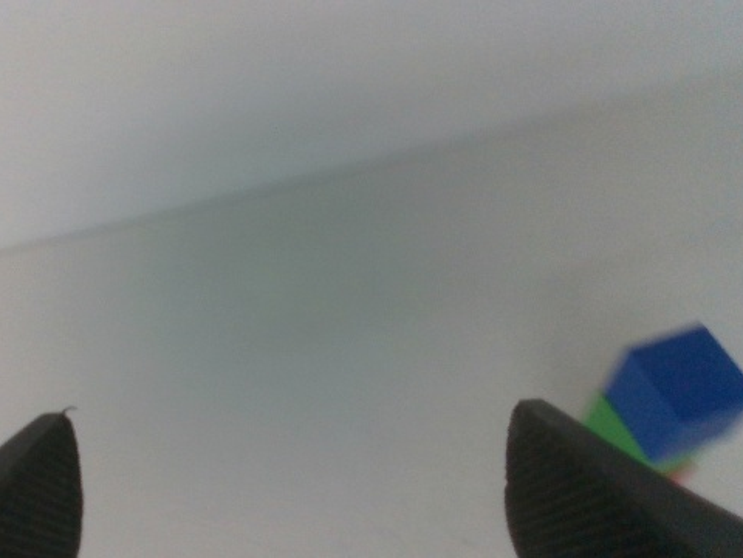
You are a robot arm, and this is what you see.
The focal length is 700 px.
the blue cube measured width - 66 millimetres
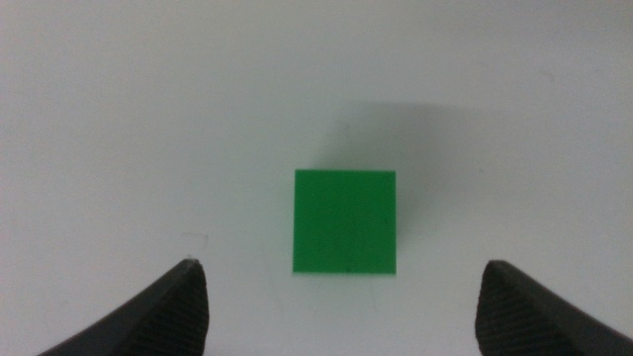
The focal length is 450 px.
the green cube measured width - 49 millimetres
